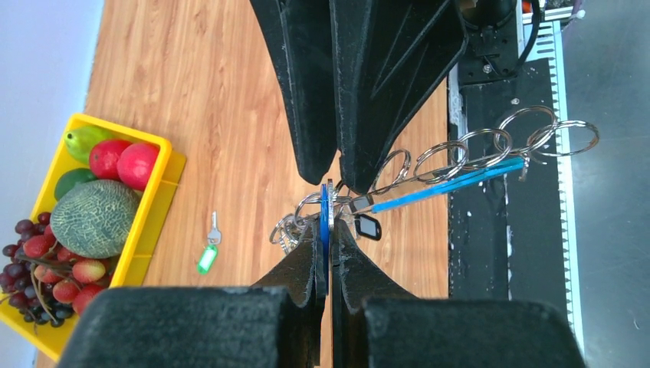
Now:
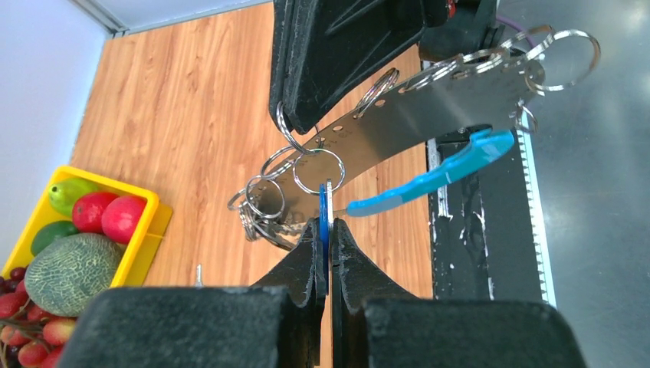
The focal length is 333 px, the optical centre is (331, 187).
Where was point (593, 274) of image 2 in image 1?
[621, 223]
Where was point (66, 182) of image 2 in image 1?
[80, 130]
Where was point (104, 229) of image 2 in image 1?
[120, 176]
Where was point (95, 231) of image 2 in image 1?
[112, 177]
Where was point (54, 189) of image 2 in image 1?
[69, 136]
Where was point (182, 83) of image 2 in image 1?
[190, 25]
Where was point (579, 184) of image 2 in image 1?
[616, 127]
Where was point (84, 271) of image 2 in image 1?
[104, 216]
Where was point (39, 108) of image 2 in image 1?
[48, 54]
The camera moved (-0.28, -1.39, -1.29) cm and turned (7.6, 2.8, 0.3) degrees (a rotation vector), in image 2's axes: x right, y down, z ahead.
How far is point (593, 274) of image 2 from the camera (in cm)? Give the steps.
Same point in image 1: (621, 223)
Lens distortion: small
With the camera's turn undone = (621, 223) rotated by (-7.6, -2.8, -0.3) degrees = (600, 265)
Disparity in y = 265 - 274 = -9 px, too small to triangulate
Depth: about 36.5 cm
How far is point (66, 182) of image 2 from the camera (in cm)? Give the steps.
Same point in image 1: (80, 130)
Lens distortion: small
With the camera's turn undone = (80, 130) rotated by (-7.6, -2.8, -0.3) degrees = (57, 175)
Disparity in x = 57 - 66 = -9 px, too small to triangulate
Depth: about 55.2 cm
